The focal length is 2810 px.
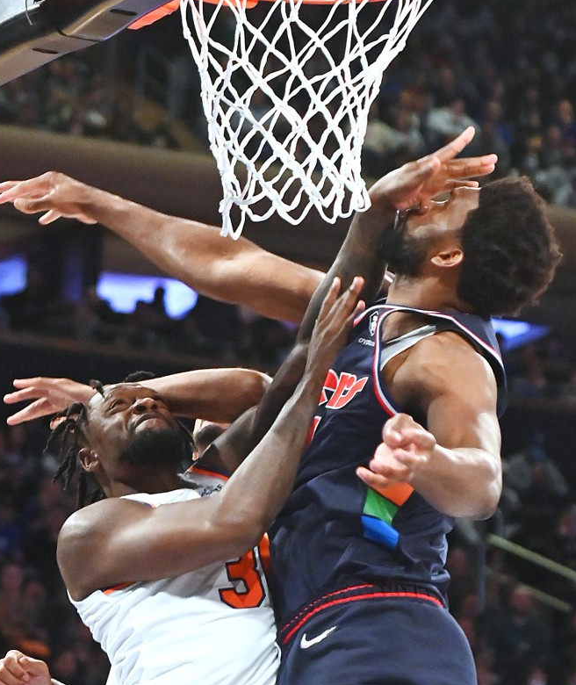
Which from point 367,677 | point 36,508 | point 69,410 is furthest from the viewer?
point 36,508

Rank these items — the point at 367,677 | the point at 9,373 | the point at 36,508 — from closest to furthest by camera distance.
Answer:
the point at 367,677 → the point at 36,508 → the point at 9,373

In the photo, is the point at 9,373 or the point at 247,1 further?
the point at 9,373

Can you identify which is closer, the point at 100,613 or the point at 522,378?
the point at 100,613

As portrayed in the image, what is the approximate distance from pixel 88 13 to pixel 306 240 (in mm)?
21888

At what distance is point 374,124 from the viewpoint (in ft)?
88.4

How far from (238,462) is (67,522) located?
2.20 feet

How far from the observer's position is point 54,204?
7.48 metres

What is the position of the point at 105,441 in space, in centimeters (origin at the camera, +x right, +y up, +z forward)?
(-48, -26, 736)

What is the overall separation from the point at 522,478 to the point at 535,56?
7.46 meters

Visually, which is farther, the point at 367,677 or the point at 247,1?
the point at 247,1

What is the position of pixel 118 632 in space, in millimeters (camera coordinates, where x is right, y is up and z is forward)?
(-425, -726, 7025)

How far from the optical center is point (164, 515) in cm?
663

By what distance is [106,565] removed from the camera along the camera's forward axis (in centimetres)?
679

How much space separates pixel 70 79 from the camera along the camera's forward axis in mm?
26473

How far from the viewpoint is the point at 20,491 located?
71.3 ft

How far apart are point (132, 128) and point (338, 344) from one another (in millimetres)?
19629

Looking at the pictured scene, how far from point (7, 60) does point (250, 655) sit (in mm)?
1520

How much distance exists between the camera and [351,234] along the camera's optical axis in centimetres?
692

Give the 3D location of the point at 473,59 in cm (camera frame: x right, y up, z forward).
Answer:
(207, 315, 3121)

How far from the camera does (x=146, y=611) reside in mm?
6914

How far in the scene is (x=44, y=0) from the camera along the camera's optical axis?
626 cm

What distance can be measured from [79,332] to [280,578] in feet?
62.1
